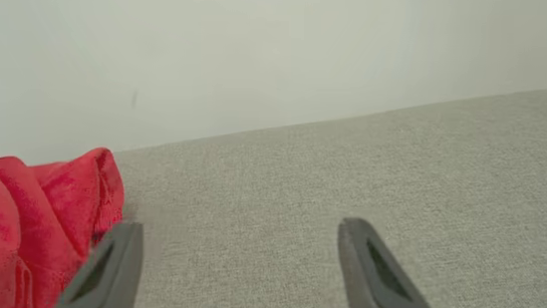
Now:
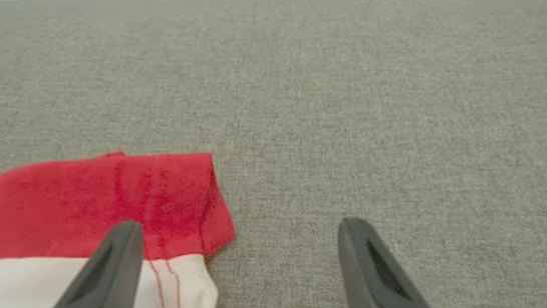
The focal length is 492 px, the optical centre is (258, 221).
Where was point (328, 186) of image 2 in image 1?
[266, 297]
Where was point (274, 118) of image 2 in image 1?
[224, 250]
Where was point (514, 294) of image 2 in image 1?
out of view
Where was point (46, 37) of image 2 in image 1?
hidden
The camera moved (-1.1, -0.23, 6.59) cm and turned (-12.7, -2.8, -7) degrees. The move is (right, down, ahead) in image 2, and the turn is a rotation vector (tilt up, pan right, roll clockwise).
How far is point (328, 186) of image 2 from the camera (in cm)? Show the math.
In image 1: (266, 297)
Lens distortion: small
With the camera's turn undone = (266, 297) rotated by (12.7, 2.8, 7) degrees = (287, 189)
Parallax in x = 287 − 328 = -41 px
Pixels from centre = 287 − 258 = 29 px
Depth = (focal length × move right − pixels from centre × move ahead) / parallax = (492 × (-1.1) − 29 × 6.59) / (-41) = (-541.2 − 191.11) / (-41) = -732.31 / (-41) = 17.9 cm
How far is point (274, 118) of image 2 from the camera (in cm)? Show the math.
In image 1: (224, 250)
Lens distortion: small
With the camera's turn undone = (224, 250) rotated by (12.7, 2.8, 7) degrees = (251, 138)
Parallax in x = 251 − 274 = -23 px
Pixels from centre = 251 − 258 = -7 px
Depth = (focal length × move right − pixels from centre × move ahead) / parallax = (492 × (-1.1) − (-7) × 6.59) / (-23) = (-541.2 − (-46.13)) / (-23) = -495.07 / (-23) = 21.5 cm
